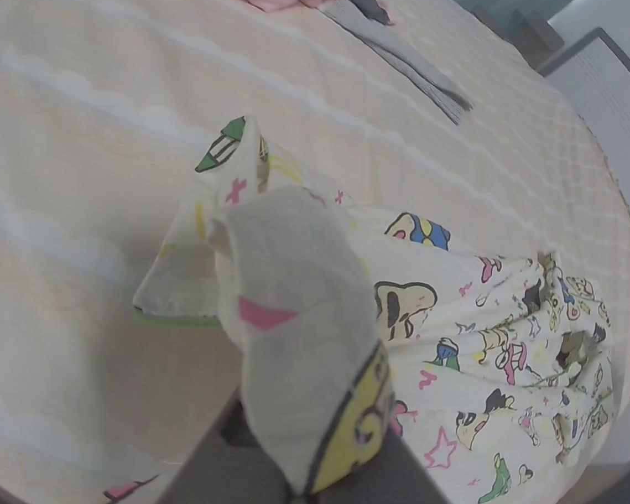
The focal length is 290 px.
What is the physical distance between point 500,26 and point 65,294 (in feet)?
6.547

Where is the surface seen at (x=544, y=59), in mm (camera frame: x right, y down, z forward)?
(1215, -905, 1015)

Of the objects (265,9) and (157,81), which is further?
(265,9)

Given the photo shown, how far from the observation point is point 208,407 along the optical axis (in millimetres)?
114

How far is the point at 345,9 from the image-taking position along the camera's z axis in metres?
0.253

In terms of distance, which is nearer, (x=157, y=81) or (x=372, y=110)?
(x=157, y=81)

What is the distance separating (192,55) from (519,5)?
1.902 metres

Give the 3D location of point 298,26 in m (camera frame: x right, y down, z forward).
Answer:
(-0.014, -0.211, 0.217)

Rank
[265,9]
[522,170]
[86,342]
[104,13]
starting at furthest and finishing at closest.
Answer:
[522,170] > [265,9] > [104,13] > [86,342]

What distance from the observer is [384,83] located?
0.257 m

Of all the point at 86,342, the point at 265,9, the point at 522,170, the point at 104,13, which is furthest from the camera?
the point at 522,170

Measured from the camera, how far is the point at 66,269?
9.6 cm

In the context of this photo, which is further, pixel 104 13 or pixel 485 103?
pixel 485 103

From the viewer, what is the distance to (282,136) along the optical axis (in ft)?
0.562

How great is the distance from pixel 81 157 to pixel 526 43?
73.03 inches

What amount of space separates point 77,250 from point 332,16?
0.327 metres

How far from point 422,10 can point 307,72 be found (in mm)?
517

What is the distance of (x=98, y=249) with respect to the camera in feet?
0.345

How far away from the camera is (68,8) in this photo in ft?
0.348

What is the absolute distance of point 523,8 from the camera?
39.46 inches

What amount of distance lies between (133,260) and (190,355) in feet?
0.157

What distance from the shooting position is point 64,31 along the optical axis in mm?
105

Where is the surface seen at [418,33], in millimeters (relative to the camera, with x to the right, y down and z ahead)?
(184, -359, 379)
